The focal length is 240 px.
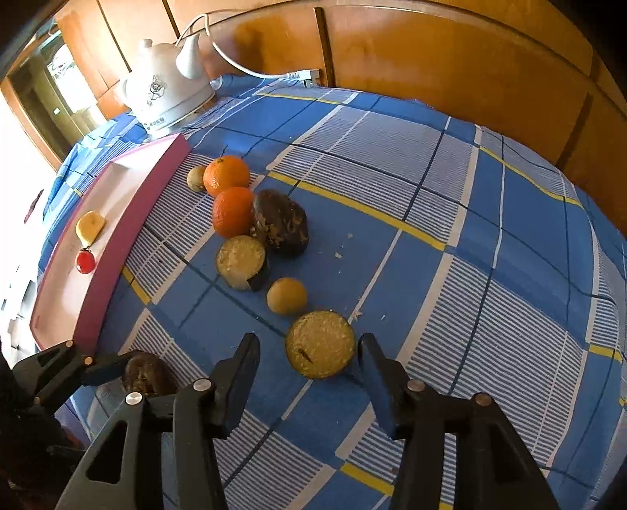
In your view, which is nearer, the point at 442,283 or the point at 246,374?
the point at 246,374

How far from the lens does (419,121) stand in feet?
0.717

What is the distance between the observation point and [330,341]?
11.3cm

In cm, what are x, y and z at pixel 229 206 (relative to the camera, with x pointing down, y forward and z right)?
(-4.6, 15.4, -5.4)

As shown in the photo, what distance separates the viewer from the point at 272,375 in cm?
13.3

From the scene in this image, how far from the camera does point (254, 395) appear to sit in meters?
0.129

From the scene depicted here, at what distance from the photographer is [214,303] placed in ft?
0.523

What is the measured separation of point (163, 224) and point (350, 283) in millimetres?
183

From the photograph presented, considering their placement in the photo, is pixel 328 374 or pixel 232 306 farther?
pixel 232 306

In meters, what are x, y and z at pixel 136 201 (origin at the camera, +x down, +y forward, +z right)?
(-0.072, 0.187, -0.172)

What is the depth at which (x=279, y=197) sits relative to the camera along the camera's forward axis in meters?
0.142

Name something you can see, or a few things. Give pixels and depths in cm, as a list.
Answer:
- bench [450, 243]: 15.3 cm

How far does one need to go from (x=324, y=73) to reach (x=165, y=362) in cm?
44.1

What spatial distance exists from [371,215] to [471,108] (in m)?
0.259

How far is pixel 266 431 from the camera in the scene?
0.118 metres

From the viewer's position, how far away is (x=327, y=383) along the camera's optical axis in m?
0.128

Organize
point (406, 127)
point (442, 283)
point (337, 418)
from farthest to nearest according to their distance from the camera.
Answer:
point (406, 127), point (442, 283), point (337, 418)

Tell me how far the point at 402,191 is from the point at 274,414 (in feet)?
0.611
